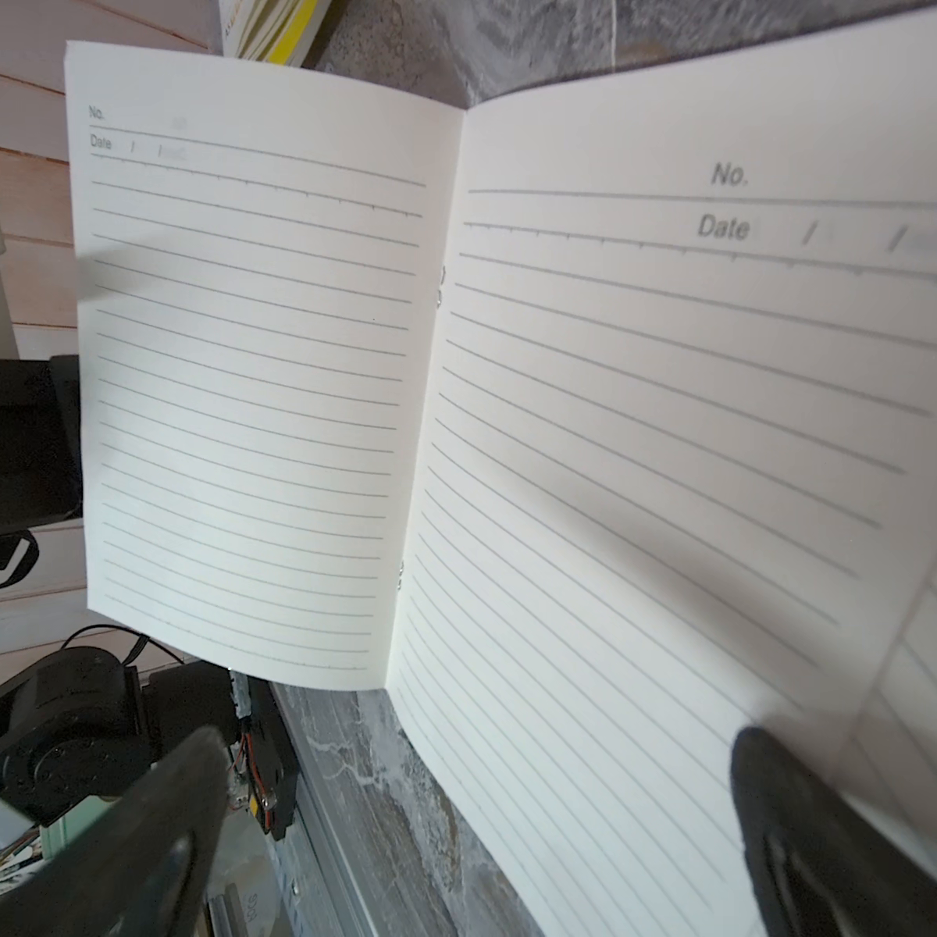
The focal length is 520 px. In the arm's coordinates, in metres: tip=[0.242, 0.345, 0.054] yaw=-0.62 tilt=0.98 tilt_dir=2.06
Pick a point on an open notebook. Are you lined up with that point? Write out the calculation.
Open notebook: pixel (656, 407)
Spot straight below the gripper: (629, 691)
Error right in the image ~ 0.005 m
Error up in the image ~ 0.060 m
Image right, in the arm's axes = (cos(yaw), sin(yaw)) = (cos(-0.62), sin(-0.62)) = (0.814, -0.581)
Image up, in the arm's axes = (-sin(yaw), cos(yaw)) = (0.581, 0.814)
Move = error right * image right + error up * image up = 0.005 * (0.814, -0.581) + 0.060 * (0.581, 0.814) = (0.039, 0.046) m
Target = tip + move = (0.242, 0.345) + (0.039, 0.046) = (0.281, 0.391) m
Distance to move = sqrt(0.039**2 + 0.046**2) = 0.060 m
Lined up (within 0.02 m)? 0.060 >= 0.02, so no
